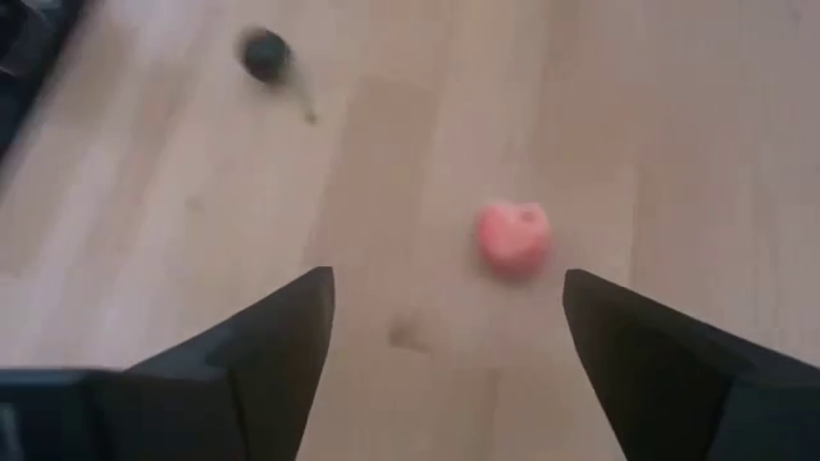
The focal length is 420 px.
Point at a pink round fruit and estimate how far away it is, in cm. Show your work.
Location: (514, 234)
Edges: (476, 238), (549, 241)
Size in the image = √((549 - 476)² + (241 - 238)²) = 73 px
Physical size ≈ 2.7 cm
Distance = focal length × physical size / size in the image = 420 × 2.7 / 73 = 15.5 cm
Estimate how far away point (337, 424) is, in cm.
16.6
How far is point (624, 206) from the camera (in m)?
0.18
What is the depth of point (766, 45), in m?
0.20
